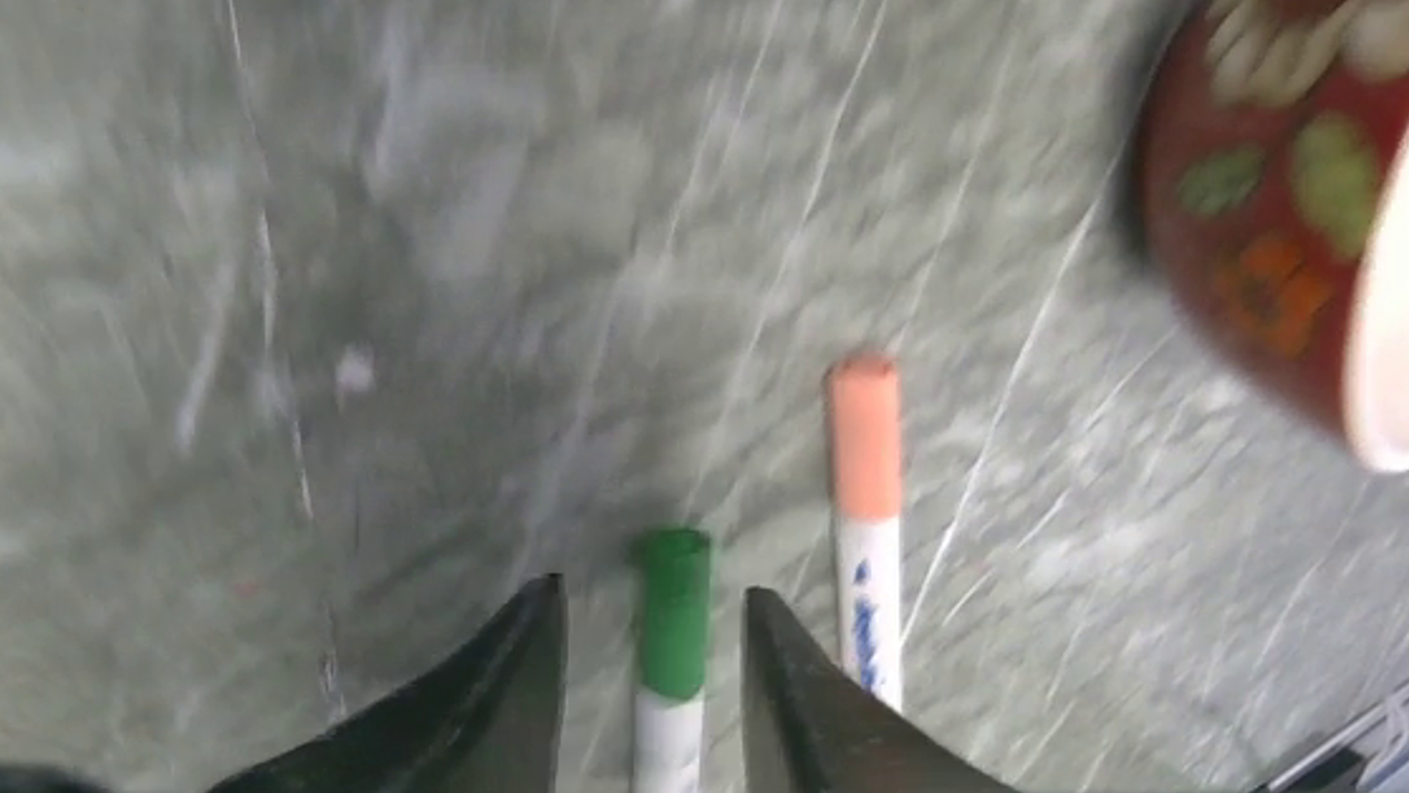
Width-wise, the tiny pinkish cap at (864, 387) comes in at 1.2 cm.
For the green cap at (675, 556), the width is 1.2 cm.
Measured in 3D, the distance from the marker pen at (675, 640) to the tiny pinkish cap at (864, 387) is 5.6 cm.
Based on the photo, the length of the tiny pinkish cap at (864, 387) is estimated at 3.2 cm.
